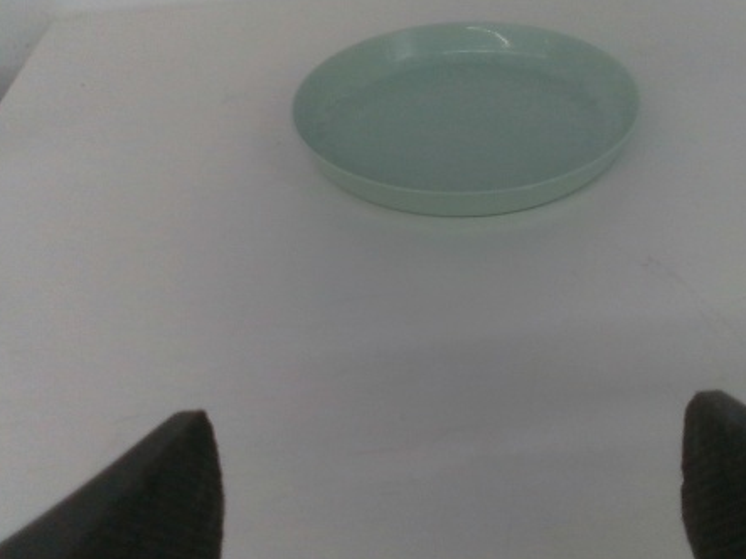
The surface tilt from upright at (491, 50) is 55°.
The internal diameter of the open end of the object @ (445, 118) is 18 cm.
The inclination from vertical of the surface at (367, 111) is 89°.
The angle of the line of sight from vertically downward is 49°.
